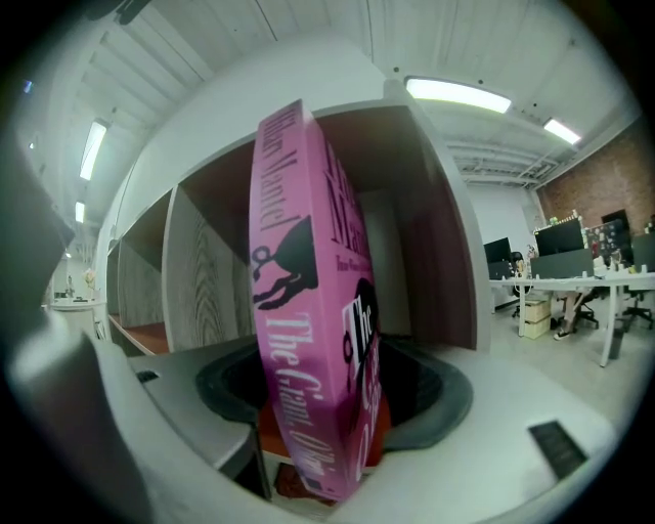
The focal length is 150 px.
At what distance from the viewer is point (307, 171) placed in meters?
0.062

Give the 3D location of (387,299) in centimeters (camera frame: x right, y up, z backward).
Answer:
(8.2, -5.8, -20.0)

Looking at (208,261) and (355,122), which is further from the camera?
(208,261)

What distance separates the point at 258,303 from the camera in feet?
0.198

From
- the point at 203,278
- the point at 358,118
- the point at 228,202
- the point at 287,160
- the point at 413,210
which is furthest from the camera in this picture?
the point at 228,202

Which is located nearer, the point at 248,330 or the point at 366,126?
the point at 366,126

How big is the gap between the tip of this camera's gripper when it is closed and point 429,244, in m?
0.115

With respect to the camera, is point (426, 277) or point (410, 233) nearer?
point (426, 277)

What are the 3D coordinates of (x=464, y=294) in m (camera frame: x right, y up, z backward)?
(0.082, -0.022, -0.074)

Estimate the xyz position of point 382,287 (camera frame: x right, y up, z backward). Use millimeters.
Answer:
(75, -41, -204)

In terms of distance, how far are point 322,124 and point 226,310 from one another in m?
0.251

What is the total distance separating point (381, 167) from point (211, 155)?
200 mm

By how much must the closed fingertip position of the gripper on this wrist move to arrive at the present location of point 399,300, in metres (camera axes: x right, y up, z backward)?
(0.106, -0.006, -0.090)

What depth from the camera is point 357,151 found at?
0.486 feet

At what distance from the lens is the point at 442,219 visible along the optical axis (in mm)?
91

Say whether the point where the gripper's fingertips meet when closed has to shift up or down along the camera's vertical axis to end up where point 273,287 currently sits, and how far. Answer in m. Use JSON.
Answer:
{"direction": "up", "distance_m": 0.041}

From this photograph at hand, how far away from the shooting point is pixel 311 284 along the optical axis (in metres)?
0.056

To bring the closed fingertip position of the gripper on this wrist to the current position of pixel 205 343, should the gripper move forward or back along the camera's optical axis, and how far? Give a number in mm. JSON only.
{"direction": "forward", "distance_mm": 36}

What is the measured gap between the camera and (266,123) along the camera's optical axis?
0.246 feet

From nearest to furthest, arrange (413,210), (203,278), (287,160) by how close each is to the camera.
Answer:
(287,160), (413,210), (203,278)

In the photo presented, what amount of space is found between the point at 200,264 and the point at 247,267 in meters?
0.088

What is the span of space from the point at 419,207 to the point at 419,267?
0.206 ft

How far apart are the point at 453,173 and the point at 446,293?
0.274 ft

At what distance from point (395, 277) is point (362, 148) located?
6.55 inches

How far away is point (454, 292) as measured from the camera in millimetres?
85

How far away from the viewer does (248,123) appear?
1.059 ft

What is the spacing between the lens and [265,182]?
0.219ft
